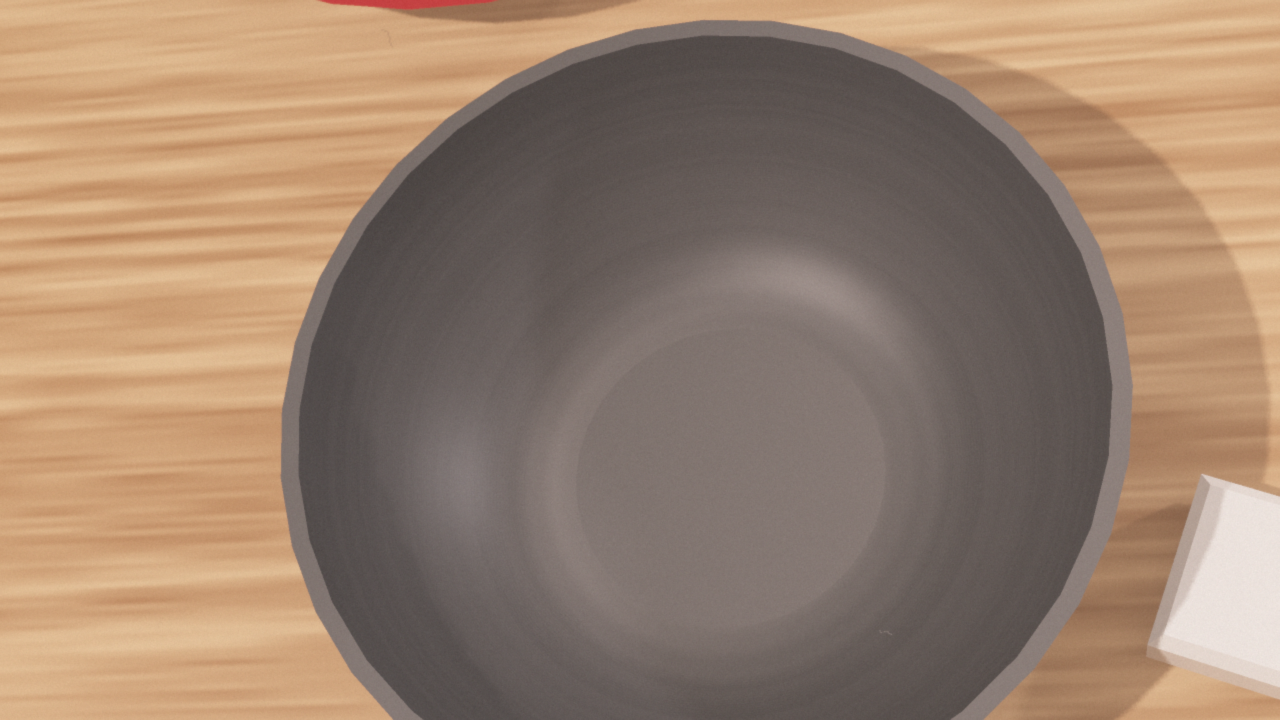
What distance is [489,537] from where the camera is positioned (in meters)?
0.371

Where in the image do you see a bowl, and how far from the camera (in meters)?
(708, 395), 0.379 meters

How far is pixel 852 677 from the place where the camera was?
35.0 centimetres

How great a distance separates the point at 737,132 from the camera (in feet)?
1.226

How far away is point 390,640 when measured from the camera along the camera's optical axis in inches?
13.50

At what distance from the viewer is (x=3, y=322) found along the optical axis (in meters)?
0.416

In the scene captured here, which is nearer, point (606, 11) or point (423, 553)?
point (423, 553)

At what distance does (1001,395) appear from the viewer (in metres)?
0.357

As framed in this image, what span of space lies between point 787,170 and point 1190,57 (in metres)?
0.078

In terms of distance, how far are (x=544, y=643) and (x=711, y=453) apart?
44mm

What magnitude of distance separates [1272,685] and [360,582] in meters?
0.145

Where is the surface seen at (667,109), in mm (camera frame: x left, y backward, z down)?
(-5, -372, -43)

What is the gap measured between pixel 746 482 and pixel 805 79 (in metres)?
0.070

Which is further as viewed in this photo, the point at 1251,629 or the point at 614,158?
the point at 614,158

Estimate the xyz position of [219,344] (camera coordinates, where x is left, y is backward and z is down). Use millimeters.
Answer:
(79, -406, -3)

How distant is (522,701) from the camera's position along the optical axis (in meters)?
0.349

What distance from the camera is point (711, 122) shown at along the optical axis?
374mm

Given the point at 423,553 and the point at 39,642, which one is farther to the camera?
the point at 39,642
